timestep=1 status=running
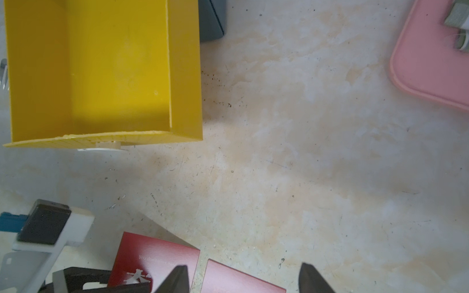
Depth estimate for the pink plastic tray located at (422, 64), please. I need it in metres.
0.205
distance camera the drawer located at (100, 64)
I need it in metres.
0.245
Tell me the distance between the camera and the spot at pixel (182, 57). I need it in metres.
0.175
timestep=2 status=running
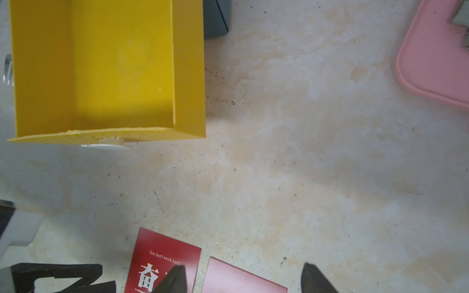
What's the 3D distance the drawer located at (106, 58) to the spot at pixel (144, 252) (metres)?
0.233
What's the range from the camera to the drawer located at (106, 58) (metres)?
0.244
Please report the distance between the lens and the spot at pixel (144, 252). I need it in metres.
0.267
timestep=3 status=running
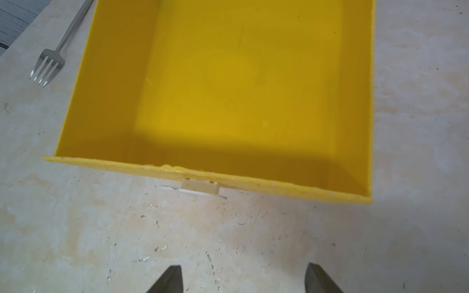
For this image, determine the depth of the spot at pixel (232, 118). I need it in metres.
0.161
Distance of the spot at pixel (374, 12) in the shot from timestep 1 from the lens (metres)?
0.236
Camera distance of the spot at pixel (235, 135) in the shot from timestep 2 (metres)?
0.259
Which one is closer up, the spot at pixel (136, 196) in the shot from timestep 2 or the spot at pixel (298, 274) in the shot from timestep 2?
spot at pixel (298, 274) in the shot from timestep 2
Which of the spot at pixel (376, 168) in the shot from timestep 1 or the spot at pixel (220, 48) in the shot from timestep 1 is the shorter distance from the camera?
spot at pixel (376, 168) in the shot from timestep 1
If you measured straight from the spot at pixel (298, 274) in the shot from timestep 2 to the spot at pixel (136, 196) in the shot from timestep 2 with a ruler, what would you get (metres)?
0.235
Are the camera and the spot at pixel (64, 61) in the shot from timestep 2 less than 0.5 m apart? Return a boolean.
true
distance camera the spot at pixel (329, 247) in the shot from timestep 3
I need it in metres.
0.171
